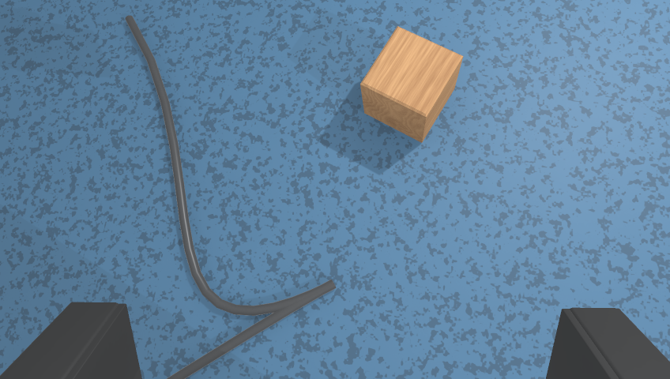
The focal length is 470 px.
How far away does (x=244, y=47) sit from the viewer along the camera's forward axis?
312mm

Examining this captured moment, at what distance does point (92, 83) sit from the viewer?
1.048ft

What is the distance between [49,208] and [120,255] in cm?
6.1

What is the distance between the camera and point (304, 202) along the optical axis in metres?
0.28

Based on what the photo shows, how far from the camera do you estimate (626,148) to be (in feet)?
0.87

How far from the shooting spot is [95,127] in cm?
31.0

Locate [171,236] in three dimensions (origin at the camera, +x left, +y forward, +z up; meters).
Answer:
(0.100, 0.284, -0.029)

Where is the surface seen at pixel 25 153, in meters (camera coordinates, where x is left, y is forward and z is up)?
(0.207, 0.312, 0.024)

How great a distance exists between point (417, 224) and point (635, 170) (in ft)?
0.41

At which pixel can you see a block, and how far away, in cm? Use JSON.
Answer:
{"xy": [410, 83], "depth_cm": 24.7}

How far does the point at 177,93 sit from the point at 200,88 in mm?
16

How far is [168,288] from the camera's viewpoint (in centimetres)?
27.6

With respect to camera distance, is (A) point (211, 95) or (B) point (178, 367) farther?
(A) point (211, 95)

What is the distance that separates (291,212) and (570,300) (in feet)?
0.53

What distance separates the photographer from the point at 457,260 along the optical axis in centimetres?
26.0

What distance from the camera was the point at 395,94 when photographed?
9.71 inches

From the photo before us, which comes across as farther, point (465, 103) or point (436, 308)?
point (465, 103)

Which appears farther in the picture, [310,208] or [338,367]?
[310,208]
